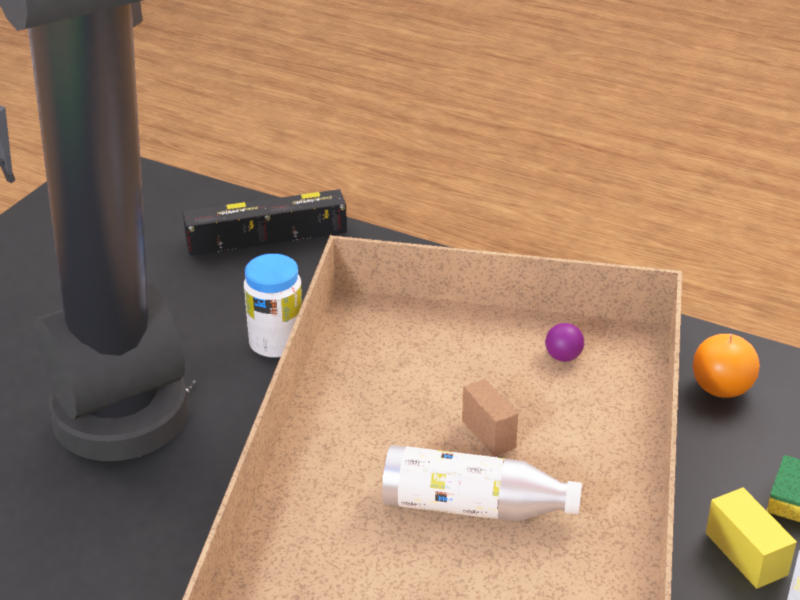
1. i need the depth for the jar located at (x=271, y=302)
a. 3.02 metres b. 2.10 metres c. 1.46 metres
c.
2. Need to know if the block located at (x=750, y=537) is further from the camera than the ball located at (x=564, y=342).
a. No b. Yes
a.
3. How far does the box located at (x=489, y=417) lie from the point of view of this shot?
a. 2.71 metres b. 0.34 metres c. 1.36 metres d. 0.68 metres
c.
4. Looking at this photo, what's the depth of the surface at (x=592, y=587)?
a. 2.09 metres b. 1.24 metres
b.
